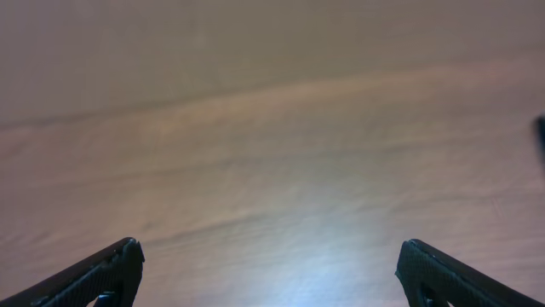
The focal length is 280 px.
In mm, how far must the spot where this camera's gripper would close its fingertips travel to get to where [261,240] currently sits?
288

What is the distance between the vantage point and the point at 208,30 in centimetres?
43.1

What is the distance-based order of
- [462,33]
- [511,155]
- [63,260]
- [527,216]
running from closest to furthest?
[527,216] < [511,155] < [63,260] < [462,33]

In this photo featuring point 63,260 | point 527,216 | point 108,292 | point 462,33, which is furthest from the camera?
point 462,33

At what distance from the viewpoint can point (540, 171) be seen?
1.151 feet

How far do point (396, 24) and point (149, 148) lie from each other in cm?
46.5

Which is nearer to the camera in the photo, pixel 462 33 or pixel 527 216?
pixel 527 216

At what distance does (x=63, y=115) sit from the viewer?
0.585 m

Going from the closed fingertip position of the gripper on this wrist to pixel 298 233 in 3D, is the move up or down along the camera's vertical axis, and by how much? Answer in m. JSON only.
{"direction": "down", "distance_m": 0.072}

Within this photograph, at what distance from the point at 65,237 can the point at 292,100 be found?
43.4 centimetres

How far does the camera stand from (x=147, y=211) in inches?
16.82

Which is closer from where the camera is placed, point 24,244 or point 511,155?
point 511,155

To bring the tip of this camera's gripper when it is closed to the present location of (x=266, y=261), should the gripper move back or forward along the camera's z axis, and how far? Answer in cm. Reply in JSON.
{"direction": "forward", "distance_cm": 25.9}

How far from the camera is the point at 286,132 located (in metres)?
0.461

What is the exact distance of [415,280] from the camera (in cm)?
8.5

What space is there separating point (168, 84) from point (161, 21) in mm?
129

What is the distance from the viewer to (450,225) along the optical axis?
336 mm

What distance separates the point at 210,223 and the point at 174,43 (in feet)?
0.958

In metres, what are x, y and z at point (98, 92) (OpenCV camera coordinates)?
(-0.334, -0.116, 0.533)

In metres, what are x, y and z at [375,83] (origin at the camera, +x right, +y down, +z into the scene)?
(0.186, -0.120, 0.484)

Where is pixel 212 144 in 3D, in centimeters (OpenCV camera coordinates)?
(-9.9, -1.3, 47.7)

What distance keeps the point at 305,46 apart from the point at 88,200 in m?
0.445

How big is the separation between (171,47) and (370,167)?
0.368 metres

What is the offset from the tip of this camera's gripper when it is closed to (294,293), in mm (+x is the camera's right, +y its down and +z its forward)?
(29, 133, 232)

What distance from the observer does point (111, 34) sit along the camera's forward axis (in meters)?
0.430

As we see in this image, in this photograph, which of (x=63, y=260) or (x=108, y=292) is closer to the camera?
(x=108, y=292)

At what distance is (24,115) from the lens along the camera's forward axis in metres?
0.582
